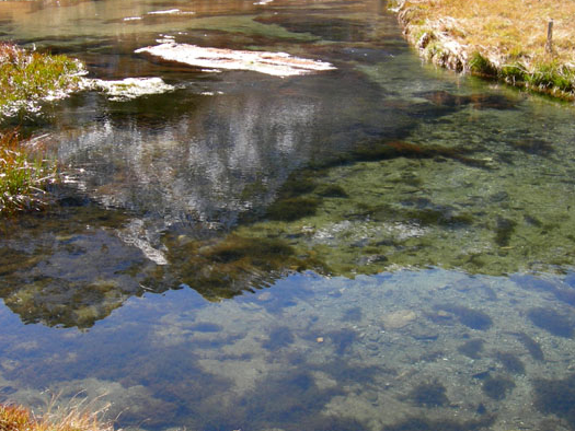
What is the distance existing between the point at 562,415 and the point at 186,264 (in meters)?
5.30

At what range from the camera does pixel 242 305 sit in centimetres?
848

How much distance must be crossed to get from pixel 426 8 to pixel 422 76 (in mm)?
11363

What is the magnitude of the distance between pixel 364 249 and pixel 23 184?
6.49 m

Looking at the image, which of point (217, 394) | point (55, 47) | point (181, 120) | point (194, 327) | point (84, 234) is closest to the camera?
point (217, 394)

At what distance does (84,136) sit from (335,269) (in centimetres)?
878

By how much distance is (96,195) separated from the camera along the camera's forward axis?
12.0 m

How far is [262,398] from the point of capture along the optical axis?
6647 mm

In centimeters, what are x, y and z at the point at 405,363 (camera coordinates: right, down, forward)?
(130, 163, 728)

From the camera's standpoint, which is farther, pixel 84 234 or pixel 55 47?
pixel 55 47

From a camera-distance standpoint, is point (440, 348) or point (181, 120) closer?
point (440, 348)

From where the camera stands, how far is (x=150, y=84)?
815 inches

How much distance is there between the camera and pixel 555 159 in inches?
551

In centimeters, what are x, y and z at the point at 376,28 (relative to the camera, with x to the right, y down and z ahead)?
(424, -895, 3087)

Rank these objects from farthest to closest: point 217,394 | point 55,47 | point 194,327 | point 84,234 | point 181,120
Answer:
point 55,47, point 181,120, point 84,234, point 194,327, point 217,394

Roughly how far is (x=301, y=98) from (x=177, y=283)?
36.1 ft

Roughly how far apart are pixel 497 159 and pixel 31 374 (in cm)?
1060

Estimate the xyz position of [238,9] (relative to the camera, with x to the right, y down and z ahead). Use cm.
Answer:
(-291, -1221, 3773)

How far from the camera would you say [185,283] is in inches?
355

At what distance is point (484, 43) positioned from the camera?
22644mm

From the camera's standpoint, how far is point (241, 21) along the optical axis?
33140mm

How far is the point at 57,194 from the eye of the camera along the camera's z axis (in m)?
12.0

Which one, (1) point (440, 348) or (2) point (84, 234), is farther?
(2) point (84, 234)
